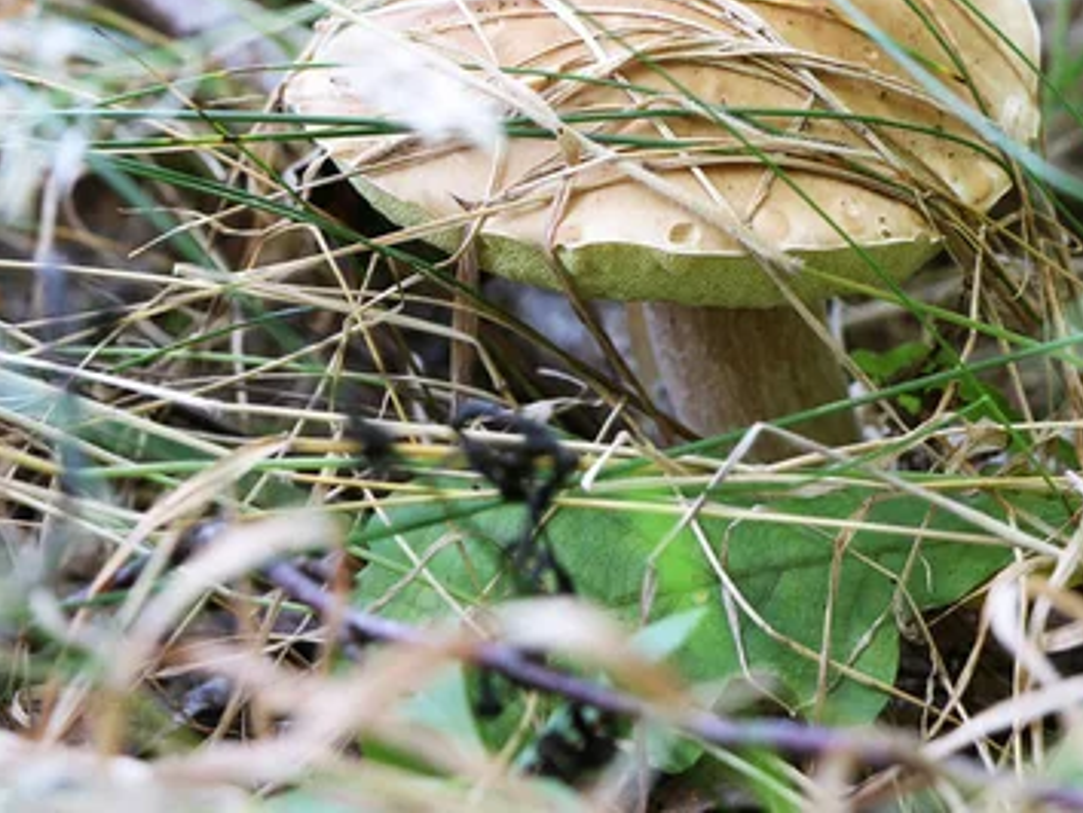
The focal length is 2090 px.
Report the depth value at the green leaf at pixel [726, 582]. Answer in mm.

311 mm

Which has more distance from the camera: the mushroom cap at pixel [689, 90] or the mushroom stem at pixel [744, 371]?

the mushroom stem

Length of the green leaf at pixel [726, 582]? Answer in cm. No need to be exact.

11 cm

